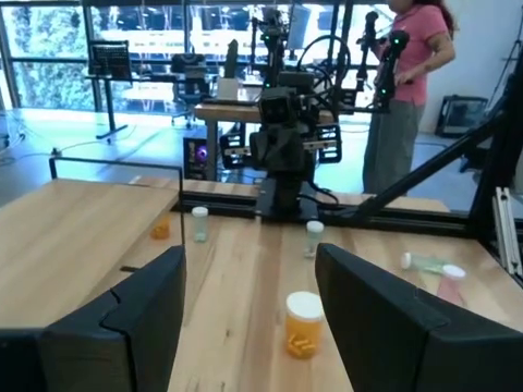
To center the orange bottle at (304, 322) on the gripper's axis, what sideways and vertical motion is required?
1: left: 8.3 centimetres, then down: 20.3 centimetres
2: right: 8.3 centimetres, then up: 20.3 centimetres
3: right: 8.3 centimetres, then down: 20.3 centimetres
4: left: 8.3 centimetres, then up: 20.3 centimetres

3: right: 8.3 centimetres, then down: 20.3 centimetres

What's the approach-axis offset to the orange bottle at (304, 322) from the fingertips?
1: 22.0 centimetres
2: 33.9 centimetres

1: 22.0 centimetres

